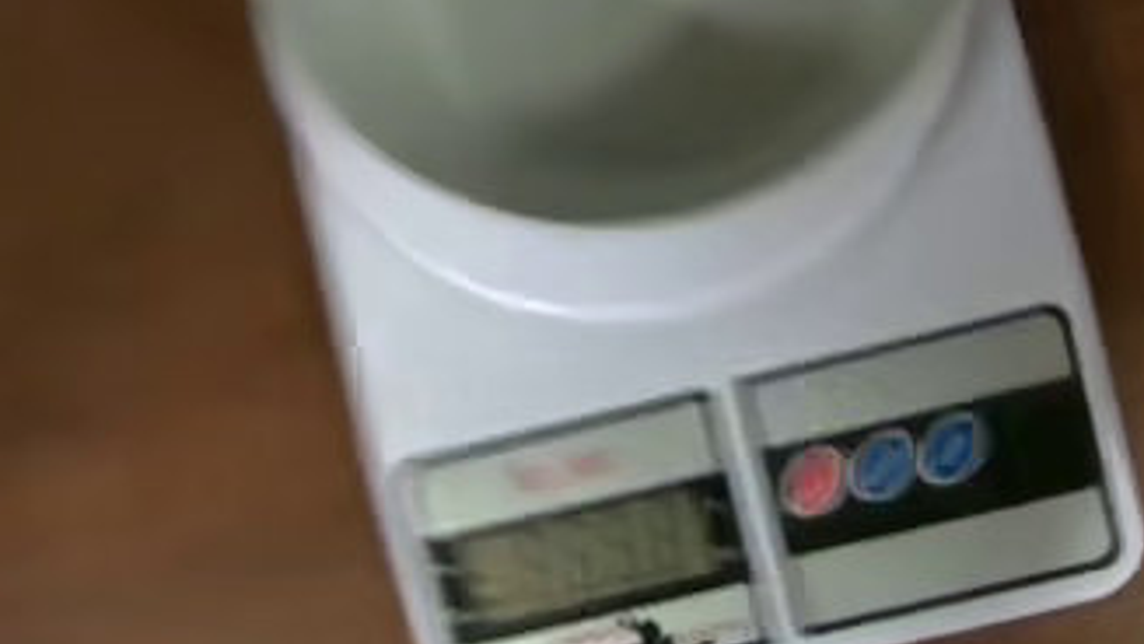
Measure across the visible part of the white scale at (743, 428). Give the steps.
Real span ~ 15.2 cm
Opposite edges: (355, 404), (1070, 236)
Apparent span = sqrt((1070 - 355)**2 + (404 - 236)**2) = 734 px
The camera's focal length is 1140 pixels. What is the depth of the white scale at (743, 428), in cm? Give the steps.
Depth = focal length * real span / apparent span = 1140 * 15.2 / 734 = 23.6 cm
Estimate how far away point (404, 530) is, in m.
0.241
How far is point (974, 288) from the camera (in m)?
0.230
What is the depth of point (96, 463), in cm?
27.0
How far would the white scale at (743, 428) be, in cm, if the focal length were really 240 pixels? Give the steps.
Depth = focal length * real span / apparent span = 240 * 15.2 / 734 = 5.0 cm
